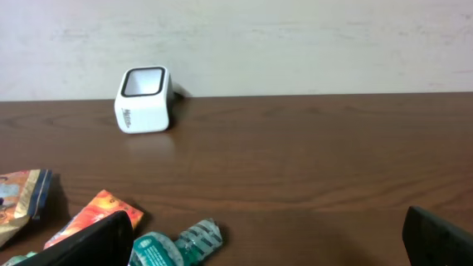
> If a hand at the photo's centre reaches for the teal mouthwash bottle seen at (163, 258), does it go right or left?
Left.
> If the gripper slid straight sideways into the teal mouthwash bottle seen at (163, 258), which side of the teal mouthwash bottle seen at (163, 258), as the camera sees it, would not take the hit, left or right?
Left.
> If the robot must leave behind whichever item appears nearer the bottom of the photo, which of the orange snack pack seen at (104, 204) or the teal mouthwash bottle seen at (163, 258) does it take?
The orange snack pack.
